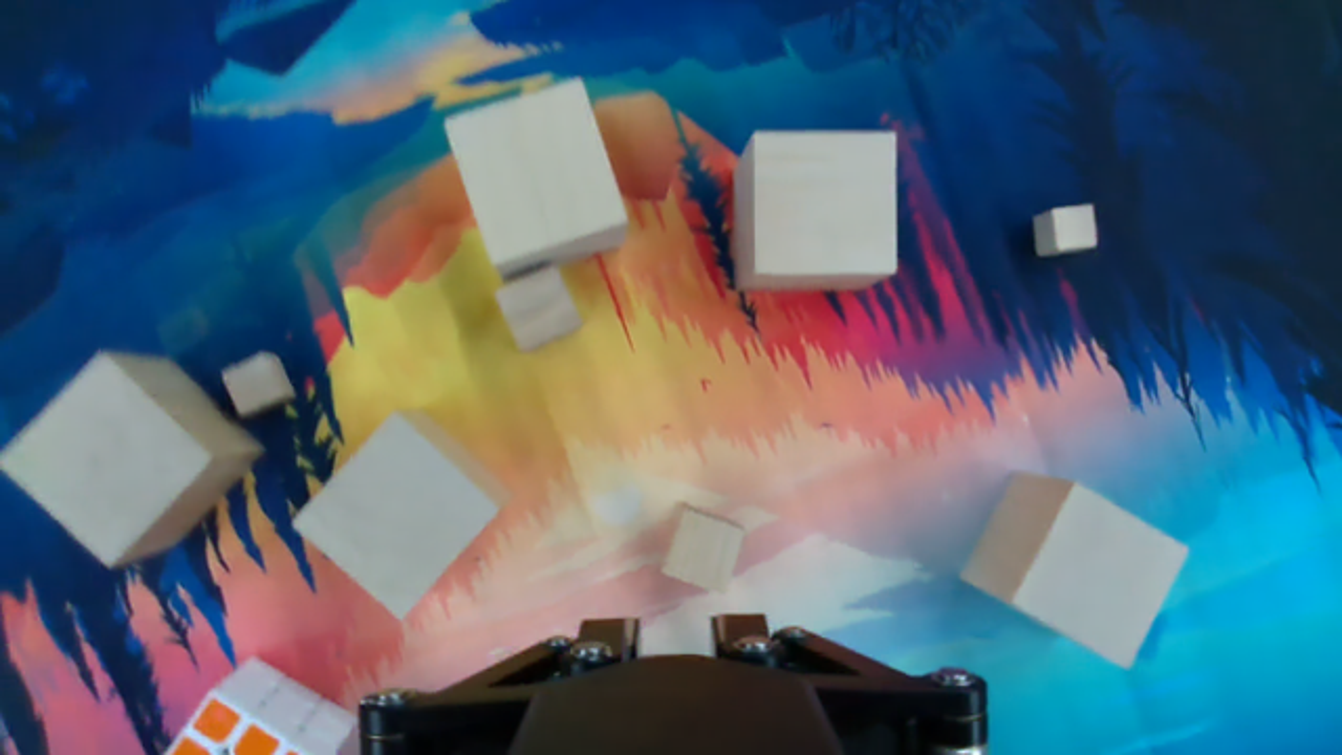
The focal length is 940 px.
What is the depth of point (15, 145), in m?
0.42
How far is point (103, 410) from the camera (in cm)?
37.0
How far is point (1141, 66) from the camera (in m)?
0.47
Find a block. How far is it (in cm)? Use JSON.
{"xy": [133, 454], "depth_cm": 37.1}
